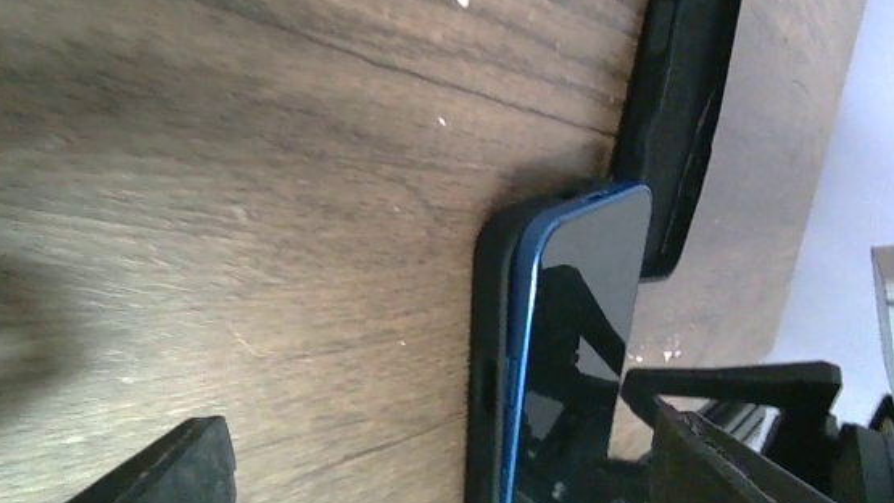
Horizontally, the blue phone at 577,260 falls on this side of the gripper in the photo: right
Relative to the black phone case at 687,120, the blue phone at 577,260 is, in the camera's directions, 6.7 cm left, 5.7 cm down and 8.3 cm back.
